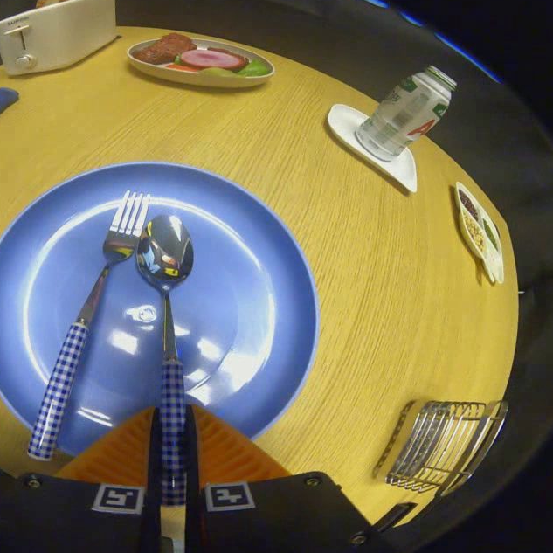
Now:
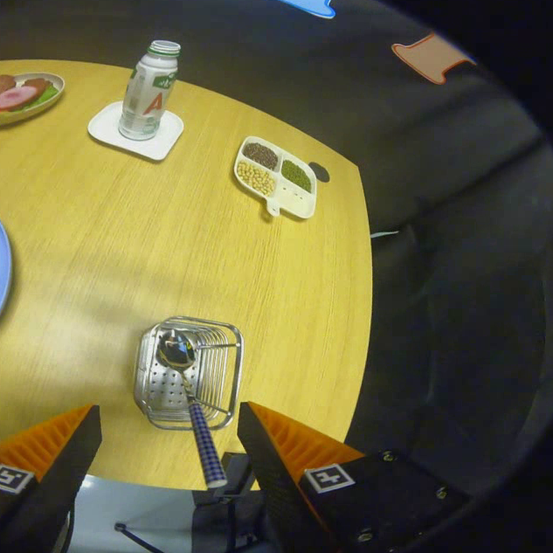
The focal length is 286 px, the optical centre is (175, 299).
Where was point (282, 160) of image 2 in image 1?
[481, 215]
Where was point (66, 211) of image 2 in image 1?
[343, 236]
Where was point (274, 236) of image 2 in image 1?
[484, 299]
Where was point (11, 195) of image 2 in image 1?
[261, 188]
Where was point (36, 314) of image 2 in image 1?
[313, 388]
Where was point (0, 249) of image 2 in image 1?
[277, 278]
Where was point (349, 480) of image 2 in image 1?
on the gripper
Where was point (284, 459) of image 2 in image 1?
on the gripper
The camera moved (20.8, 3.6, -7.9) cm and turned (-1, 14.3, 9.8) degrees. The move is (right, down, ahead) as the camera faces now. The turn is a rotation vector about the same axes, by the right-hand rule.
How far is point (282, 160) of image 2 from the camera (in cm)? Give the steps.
In image 1: (481, 215)
Lens distortion: too large to triangulate
Depth by eye ≈ 41.7 cm
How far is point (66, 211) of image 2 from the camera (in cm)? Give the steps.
In image 1: (343, 236)
Lens distortion: too large to triangulate
Depth by eye ≈ 31.6 cm
